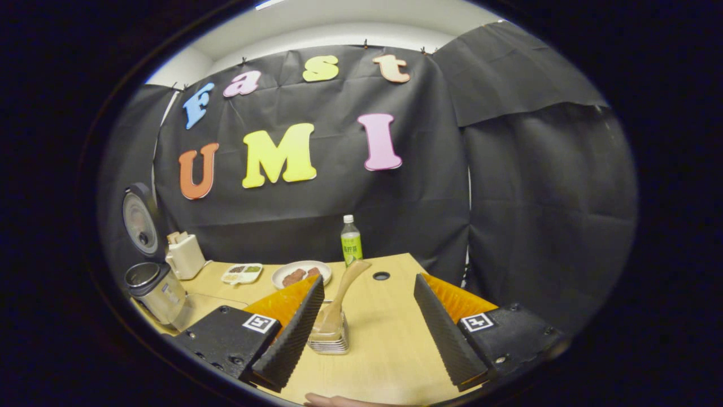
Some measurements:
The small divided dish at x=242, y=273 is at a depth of fifty-one centimetres.
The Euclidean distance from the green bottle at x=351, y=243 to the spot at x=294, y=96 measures eighty-two centimetres.
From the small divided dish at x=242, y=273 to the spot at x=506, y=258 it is one hundred nine centimetres.
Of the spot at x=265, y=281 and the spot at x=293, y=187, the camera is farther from the spot at x=293, y=187.
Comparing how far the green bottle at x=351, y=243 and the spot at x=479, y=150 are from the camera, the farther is the spot at x=479, y=150.
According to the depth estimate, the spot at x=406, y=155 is seventy-nine centimetres from the camera.
